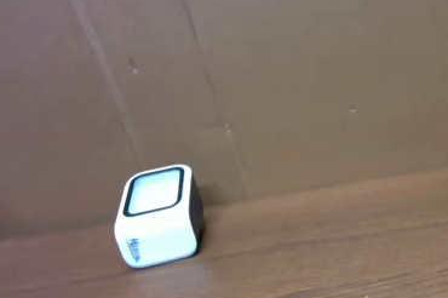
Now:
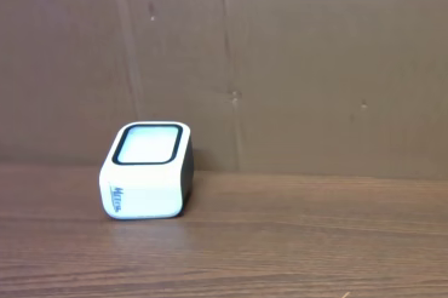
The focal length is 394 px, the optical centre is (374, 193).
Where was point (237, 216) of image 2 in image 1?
[251, 242]
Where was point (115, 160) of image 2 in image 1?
[126, 213]
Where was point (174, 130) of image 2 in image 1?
[177, 172]
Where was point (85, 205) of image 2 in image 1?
[107, 261]
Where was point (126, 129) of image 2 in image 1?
[132, 181]
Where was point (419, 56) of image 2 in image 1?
[396, 49]
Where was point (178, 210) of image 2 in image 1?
[194, 248]
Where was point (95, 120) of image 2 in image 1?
[103, 179]
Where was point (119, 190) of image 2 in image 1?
[135, 241]
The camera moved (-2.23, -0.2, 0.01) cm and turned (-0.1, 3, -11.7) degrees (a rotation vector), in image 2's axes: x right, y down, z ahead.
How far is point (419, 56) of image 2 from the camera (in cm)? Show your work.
In image 1: (396, 49)
Lens distortion: small
With the camera's turn undone = (396, 49) rotated by (0.1, -3, 11.7) degrees = (404, 54)
Disparity in x = 404 - 419 = -15 px
Pixels from centre = 404 - 374 = 30 px
Depth = (focal length * move right - pixels from centre * move ahead) / disparity = (394 * (-2.23) - 30 * 0.01) / (-15) = (-878.62 - 0.3) / (-15) = -878.92 / (-15) = 58.6 cm
